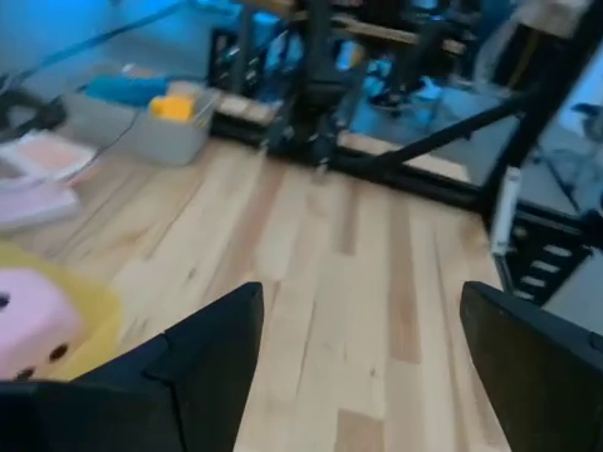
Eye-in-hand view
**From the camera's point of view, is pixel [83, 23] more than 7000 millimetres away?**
no

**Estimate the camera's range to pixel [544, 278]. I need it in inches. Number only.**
30.6

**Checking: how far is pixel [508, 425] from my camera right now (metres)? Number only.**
0.082

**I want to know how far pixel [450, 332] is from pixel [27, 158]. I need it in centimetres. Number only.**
56.5

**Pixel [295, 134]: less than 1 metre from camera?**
yes

